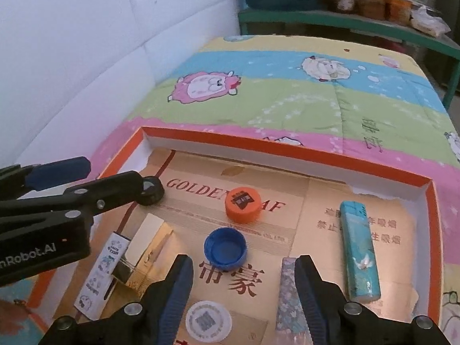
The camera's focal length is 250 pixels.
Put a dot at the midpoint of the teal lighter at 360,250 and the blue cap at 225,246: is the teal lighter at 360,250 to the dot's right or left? Right
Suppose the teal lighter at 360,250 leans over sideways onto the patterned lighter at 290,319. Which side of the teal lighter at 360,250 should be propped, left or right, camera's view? Left
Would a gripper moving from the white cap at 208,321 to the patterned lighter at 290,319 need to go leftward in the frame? No
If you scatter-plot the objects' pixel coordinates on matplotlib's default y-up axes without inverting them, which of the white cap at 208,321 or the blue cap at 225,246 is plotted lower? The blue cap
